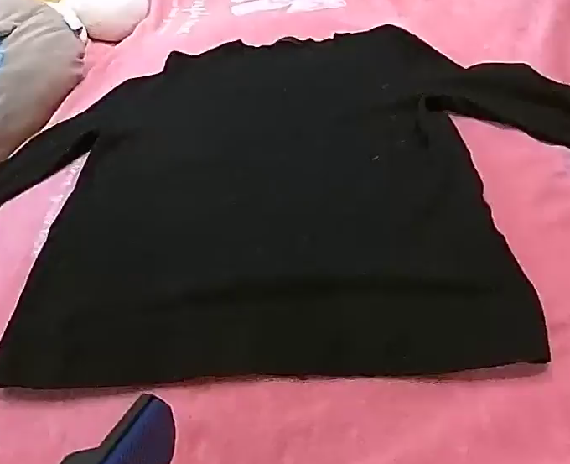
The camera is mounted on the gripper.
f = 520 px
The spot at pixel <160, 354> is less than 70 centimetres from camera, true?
yes

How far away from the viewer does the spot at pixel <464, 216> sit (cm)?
about 37.2 centimetres

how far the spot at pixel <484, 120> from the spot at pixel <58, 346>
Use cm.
about 45.6 centimetres

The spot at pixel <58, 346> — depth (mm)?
about 359 millimetres

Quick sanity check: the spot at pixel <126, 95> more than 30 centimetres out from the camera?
yes

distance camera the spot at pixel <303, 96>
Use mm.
about 542 millimetres

